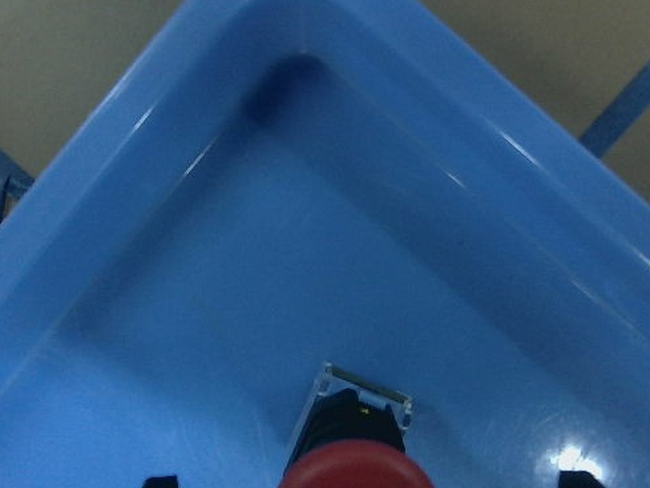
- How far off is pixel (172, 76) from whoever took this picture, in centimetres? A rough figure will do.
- Maybe 18 cm.
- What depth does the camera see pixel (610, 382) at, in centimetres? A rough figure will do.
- It's about 20 cm away.
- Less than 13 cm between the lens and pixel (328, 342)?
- nope
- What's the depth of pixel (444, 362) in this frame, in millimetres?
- Approximately 196 mm.
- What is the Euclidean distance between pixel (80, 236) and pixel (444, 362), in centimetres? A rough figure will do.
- Around 12 cm, point to point.
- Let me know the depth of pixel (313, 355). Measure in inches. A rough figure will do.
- Around 8 in.
